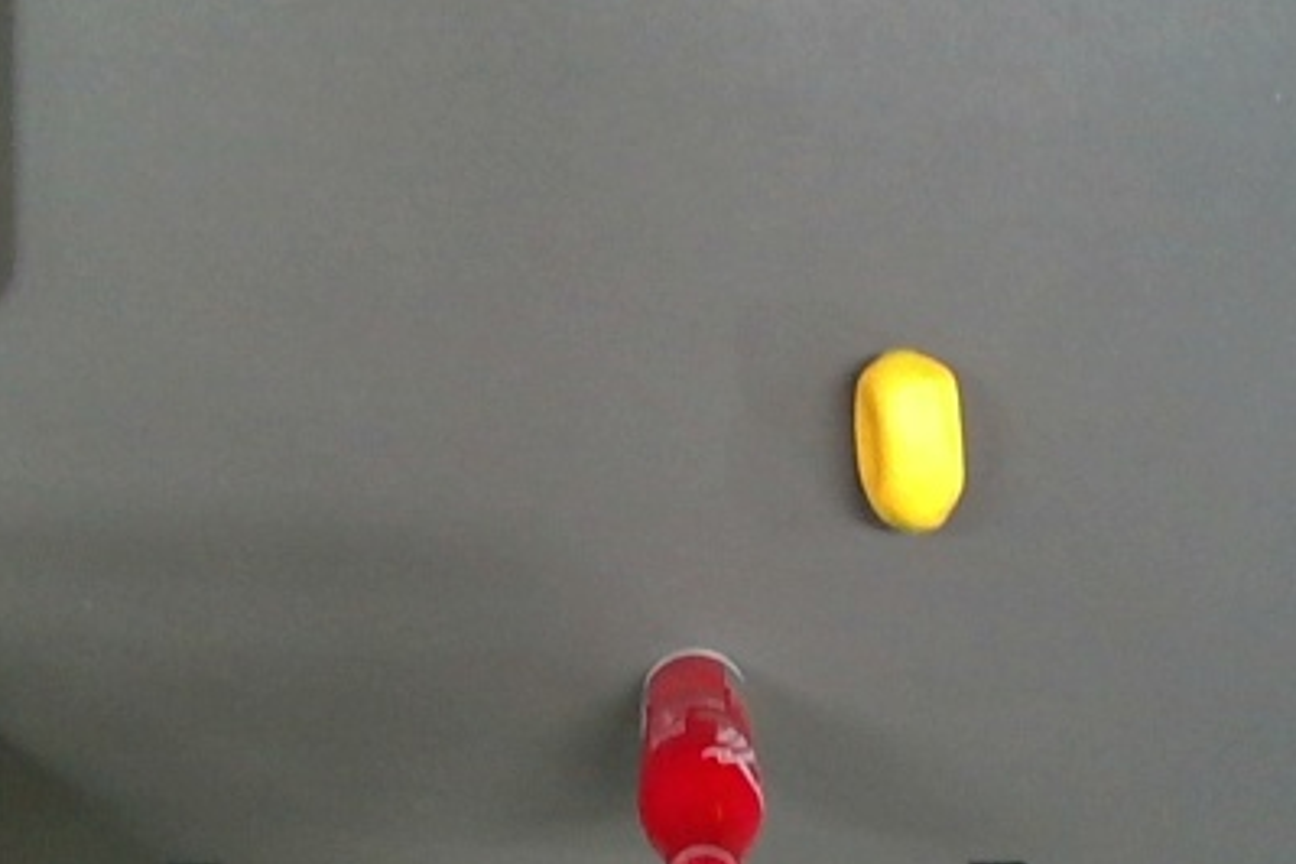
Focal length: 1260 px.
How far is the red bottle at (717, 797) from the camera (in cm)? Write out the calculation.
True span ≈ 4.8 cm
Opposite edges: (641, 797), (761, 797)
Span in pixels = 761 - 641 = 120 px
Depth = focal length · true span / span in pixels = 1260 · 4.8 / 120 = 50.4 cm
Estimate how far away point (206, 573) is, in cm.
60.6
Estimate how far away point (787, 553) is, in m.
0.61
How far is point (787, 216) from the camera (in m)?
0.57
